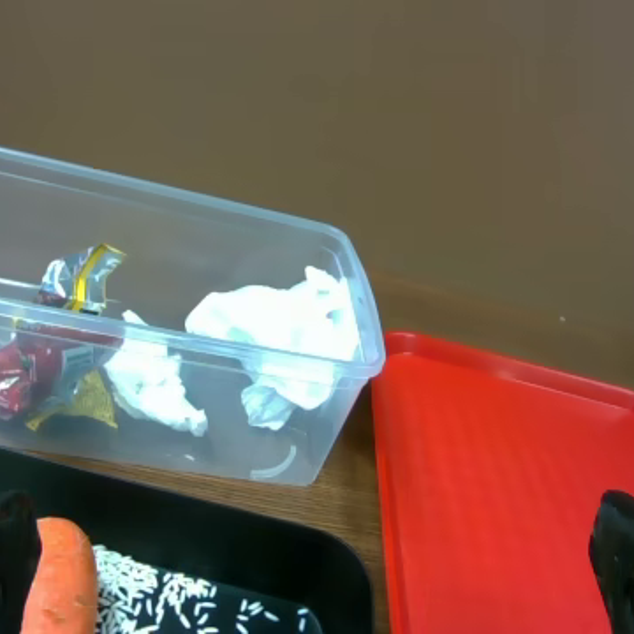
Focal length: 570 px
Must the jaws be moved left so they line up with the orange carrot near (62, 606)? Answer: yes
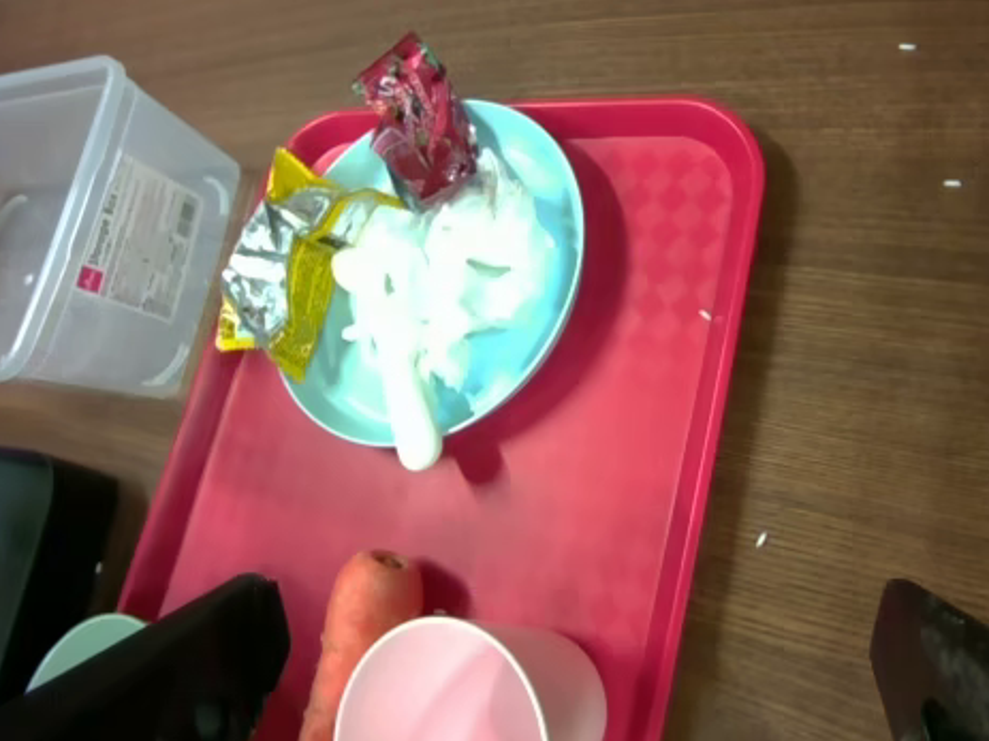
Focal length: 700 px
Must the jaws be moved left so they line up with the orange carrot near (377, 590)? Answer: yes
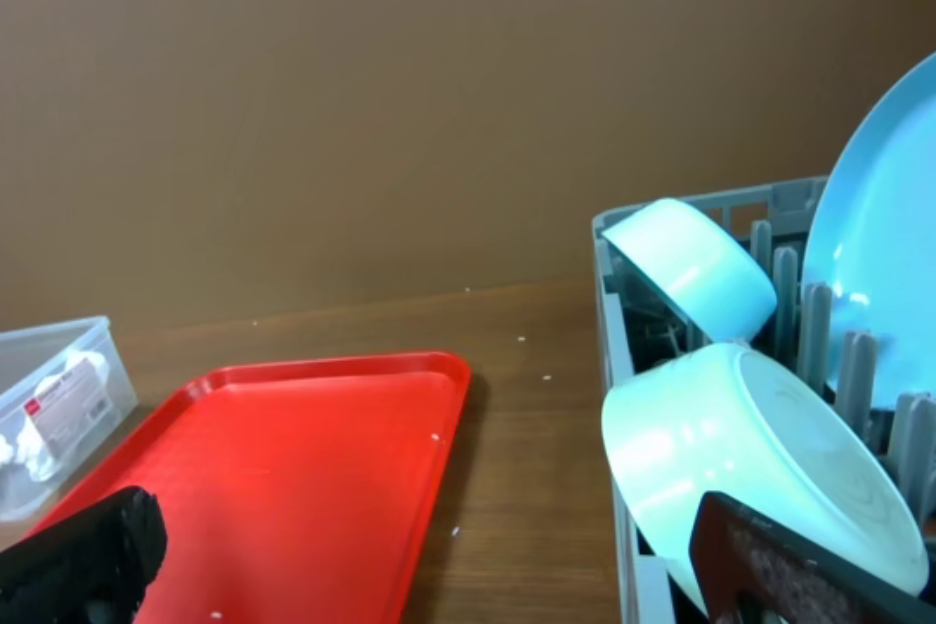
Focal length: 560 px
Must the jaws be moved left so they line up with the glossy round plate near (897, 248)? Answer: no
